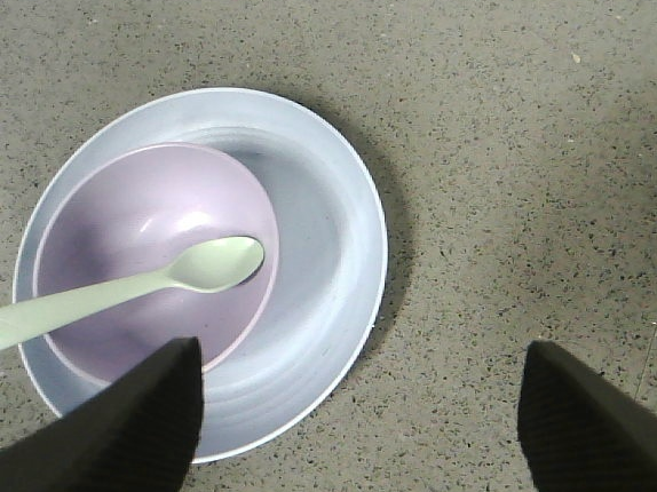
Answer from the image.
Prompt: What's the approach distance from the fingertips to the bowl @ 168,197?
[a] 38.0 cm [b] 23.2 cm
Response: [b] 23.2 cm

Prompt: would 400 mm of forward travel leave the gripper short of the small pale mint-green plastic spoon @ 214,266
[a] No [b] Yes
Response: [a] No

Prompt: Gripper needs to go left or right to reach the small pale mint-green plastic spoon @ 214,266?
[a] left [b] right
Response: [a] left

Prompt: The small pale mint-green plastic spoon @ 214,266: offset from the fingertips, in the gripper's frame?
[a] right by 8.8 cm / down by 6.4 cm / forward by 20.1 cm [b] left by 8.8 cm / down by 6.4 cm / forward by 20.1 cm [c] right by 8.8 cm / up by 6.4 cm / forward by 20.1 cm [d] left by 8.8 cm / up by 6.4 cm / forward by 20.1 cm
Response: [b] left by 8.8 cm / down by 6.4 cm / forward by 20.1 cm

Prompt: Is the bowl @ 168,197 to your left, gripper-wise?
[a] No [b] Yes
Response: [b] Yes

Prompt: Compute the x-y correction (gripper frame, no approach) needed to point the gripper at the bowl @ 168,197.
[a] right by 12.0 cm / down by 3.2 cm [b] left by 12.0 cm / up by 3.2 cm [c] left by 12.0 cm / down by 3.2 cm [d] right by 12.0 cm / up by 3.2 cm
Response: [c] left by 12.0 cm / down by 3.2 cm

